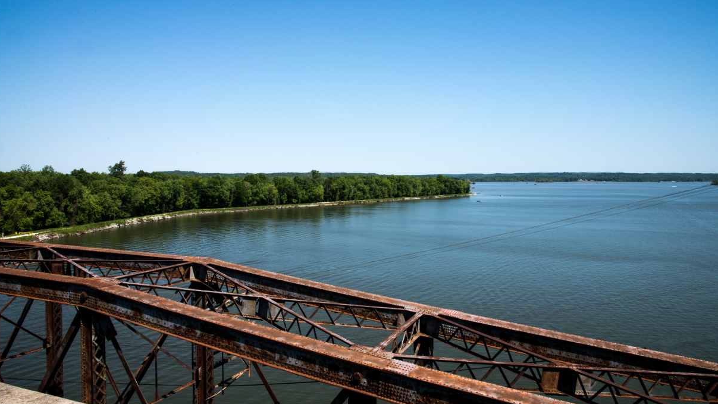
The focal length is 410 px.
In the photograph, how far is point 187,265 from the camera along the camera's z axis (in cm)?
1209

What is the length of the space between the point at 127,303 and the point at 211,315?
1.78m

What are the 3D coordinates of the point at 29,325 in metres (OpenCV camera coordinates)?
(-19.12, 7.17, 24.13)

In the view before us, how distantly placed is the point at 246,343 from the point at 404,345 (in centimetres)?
295

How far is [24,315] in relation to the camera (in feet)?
40.9

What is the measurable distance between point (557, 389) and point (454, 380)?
2.86 m

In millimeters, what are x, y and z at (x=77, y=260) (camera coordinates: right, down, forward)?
(-8142, 1714, 12029)

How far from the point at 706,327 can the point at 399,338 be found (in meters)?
19.8

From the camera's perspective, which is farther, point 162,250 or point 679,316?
point 162,250

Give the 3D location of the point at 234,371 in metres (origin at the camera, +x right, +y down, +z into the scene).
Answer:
(-5.59, 7.61, 18.53)

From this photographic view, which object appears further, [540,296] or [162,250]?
[162,250]

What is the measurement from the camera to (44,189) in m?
69.6

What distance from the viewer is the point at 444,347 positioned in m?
21.6

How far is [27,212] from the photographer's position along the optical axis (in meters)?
62.8

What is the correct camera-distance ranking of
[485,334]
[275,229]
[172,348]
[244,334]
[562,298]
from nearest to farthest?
[244,334], [485,334], [172,348], [562,298], [275,229]

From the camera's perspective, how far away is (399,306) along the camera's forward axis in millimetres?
9306

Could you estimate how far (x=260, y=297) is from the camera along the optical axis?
366 inches

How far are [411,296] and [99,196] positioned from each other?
69583 millimetres

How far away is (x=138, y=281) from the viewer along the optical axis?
28928mm

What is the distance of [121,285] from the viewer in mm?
8608

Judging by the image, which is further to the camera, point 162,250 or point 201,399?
point 162,250

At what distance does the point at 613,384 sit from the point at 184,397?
52.4ft

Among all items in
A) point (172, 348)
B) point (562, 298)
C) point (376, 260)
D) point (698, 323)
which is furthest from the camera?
point (376, 260)
